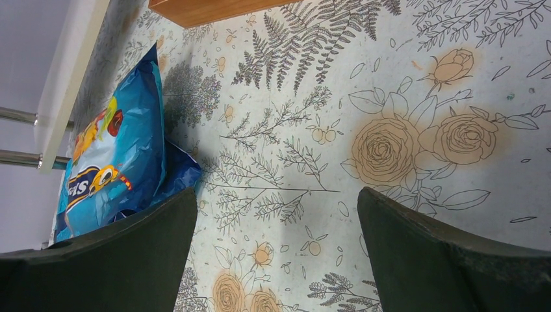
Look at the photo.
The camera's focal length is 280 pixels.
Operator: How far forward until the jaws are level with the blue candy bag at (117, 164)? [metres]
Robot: 0.082 meters
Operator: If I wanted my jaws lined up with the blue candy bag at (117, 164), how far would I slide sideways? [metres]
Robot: 0.149 meters to the left
